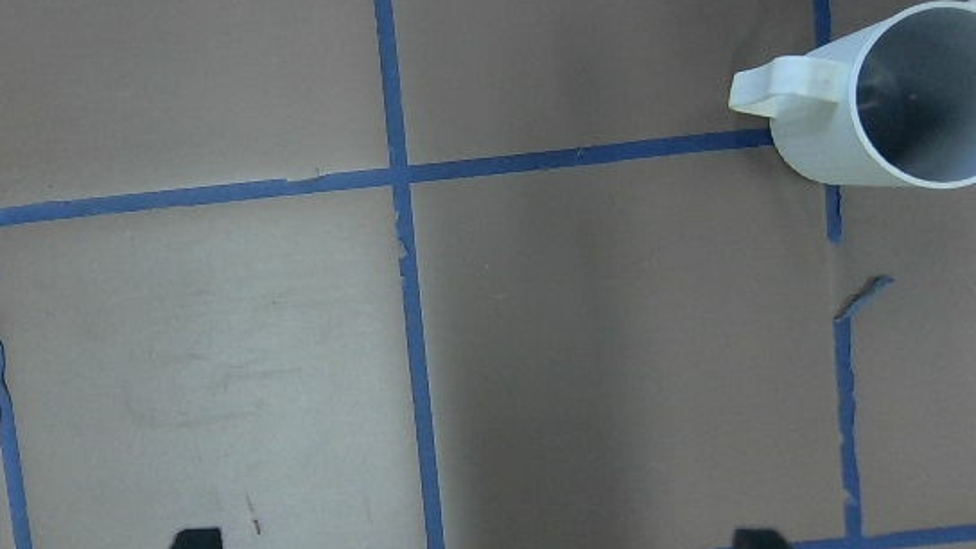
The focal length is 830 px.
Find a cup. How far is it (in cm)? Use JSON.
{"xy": [874, 108], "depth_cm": 45.8}
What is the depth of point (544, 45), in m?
0.460
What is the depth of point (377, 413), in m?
0.478
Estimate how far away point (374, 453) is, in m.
0.480
